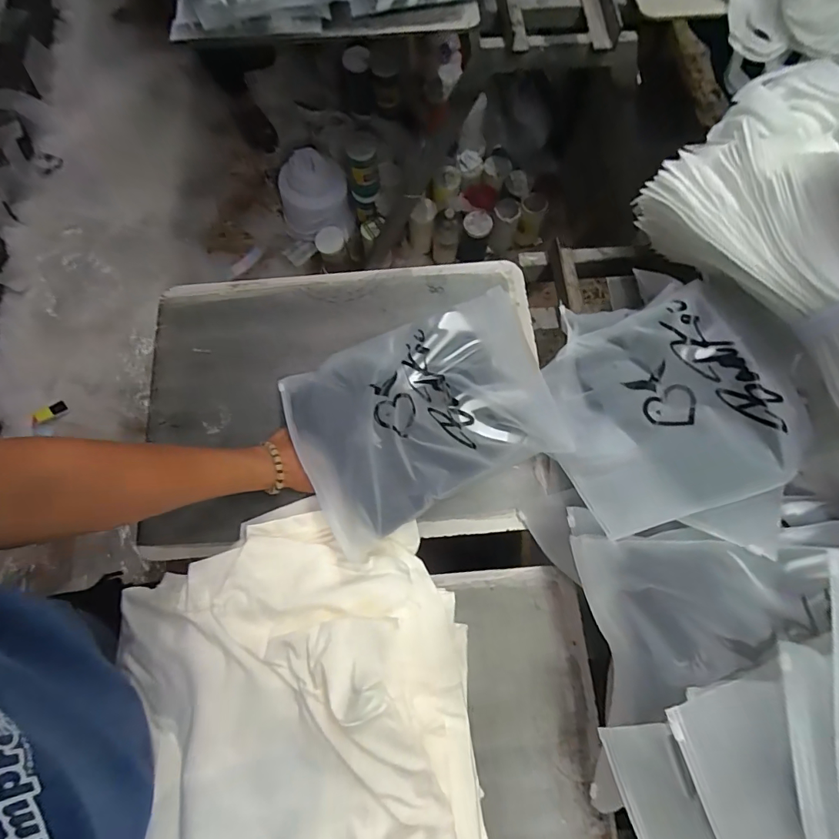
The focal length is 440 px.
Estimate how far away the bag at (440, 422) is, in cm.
58.6
